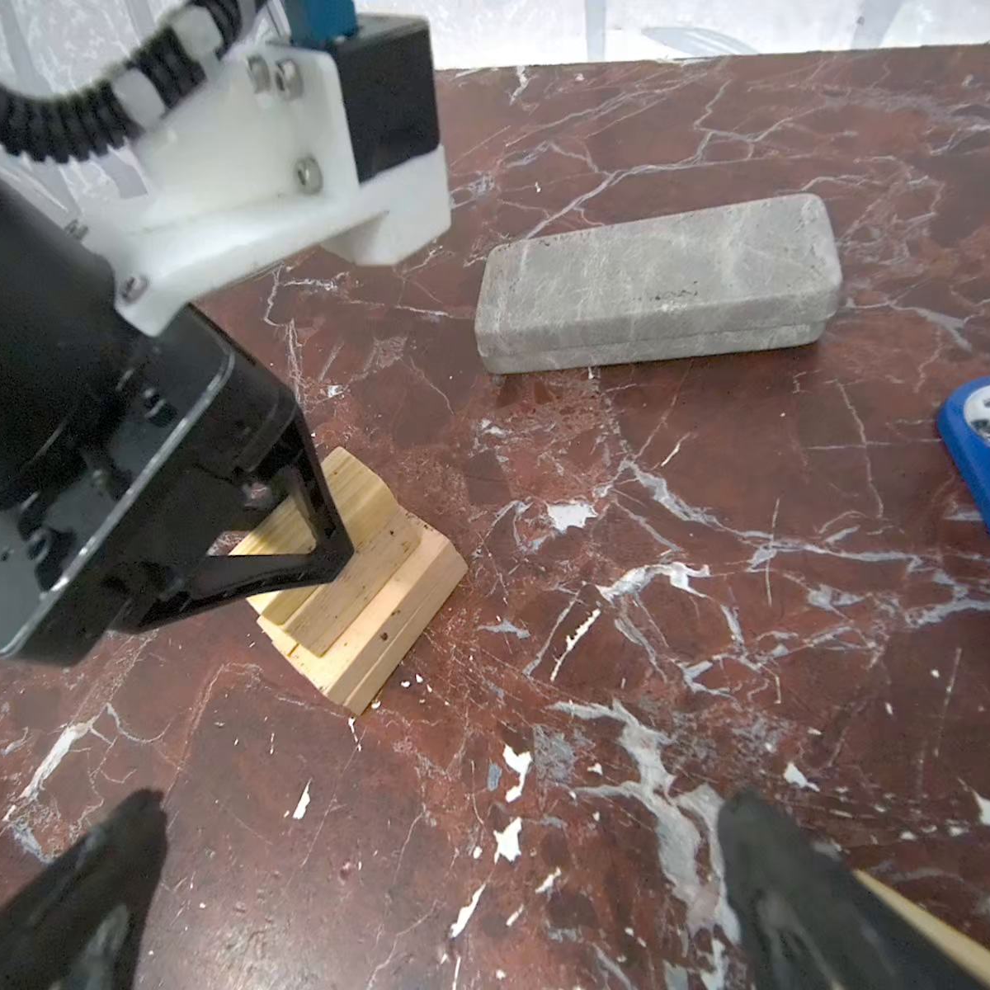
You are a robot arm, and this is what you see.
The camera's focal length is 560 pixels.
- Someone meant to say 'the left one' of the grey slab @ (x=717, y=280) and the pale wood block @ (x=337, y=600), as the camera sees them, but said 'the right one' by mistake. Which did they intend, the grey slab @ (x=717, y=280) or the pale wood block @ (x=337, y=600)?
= the pale wood block
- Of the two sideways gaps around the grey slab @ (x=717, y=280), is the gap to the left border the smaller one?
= no
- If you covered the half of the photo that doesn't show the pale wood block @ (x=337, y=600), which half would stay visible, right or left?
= left
